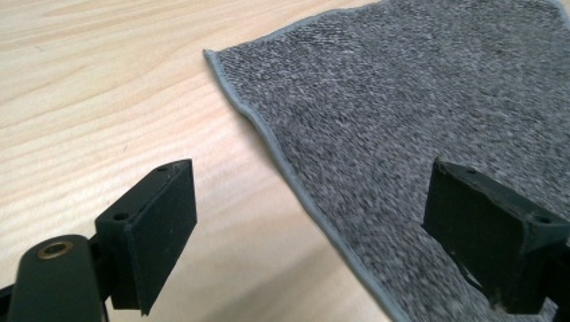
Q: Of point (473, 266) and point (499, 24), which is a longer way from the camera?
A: point (499, 24)
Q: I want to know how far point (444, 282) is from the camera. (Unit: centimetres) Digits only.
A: 13.4
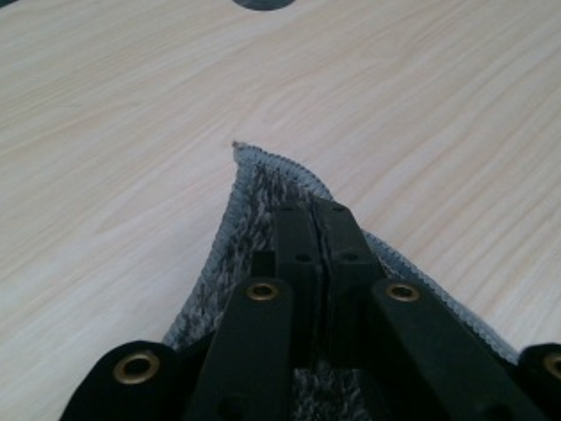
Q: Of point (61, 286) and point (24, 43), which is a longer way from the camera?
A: point (24, 43)
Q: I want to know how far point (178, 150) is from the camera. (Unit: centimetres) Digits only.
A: 19.8
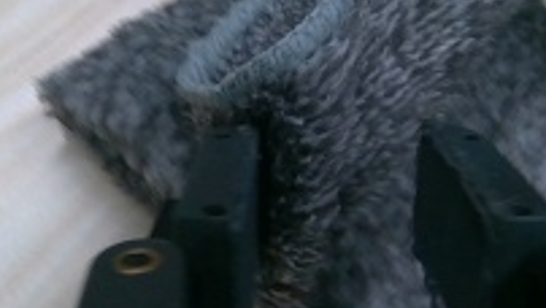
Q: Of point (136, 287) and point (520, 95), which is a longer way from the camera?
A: point (520, 95)
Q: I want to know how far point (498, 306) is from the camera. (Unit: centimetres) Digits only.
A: 7.2
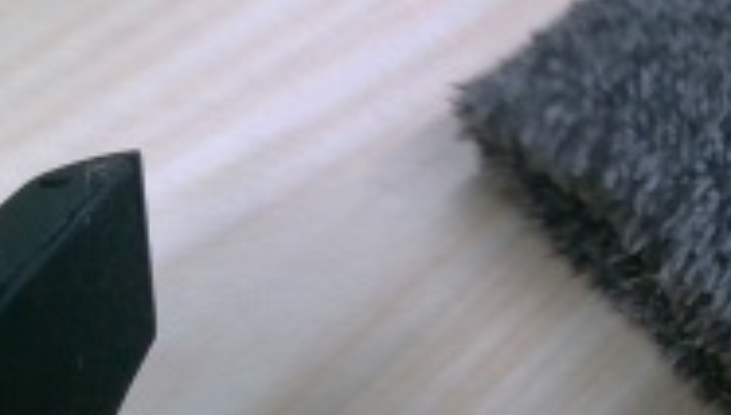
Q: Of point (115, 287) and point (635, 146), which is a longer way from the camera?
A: point (635, 146)
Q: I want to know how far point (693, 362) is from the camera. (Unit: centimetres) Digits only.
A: 12.7
